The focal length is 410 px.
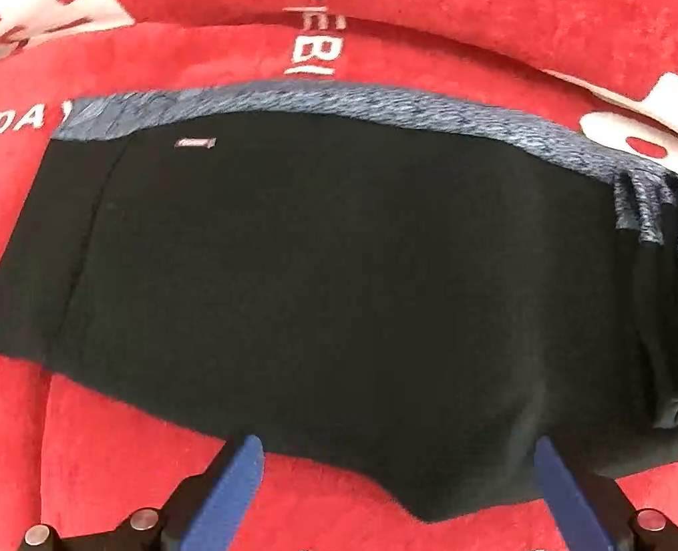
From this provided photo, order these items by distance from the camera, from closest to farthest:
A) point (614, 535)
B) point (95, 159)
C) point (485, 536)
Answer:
point (614, 535), point (485, 536), point (95, 159)

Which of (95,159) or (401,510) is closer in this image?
(401,510)

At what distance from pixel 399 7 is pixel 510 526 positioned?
30.7 centimetres

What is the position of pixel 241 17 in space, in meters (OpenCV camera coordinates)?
(-0.080, -0.196, 0.265)

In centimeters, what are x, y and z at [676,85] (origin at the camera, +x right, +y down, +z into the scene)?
(21.6, -13.9, 18.5)

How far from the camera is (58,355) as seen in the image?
0.200 m

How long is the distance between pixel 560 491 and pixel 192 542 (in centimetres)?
8.8

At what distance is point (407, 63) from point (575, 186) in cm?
14.1

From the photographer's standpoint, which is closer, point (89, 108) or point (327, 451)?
point (327, 451)

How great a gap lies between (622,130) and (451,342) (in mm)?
226

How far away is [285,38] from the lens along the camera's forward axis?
27.2cm

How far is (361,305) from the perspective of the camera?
19.6 centimetres

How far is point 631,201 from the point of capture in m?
0.198

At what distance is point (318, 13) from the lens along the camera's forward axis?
0.249 metres

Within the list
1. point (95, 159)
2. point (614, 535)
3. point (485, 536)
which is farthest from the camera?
point (95, 159)

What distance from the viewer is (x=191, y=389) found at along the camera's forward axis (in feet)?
0.613

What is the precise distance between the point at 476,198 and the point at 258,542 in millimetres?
212

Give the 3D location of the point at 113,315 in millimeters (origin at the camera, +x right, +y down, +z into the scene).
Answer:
(-125, 18, 204)

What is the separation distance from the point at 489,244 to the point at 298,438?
13.2 cm

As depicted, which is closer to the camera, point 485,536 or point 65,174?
point 485,536

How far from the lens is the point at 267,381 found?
0.615 feet

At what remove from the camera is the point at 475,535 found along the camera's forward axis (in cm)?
16.9

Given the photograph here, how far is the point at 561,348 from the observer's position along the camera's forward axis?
17.8 centimetres
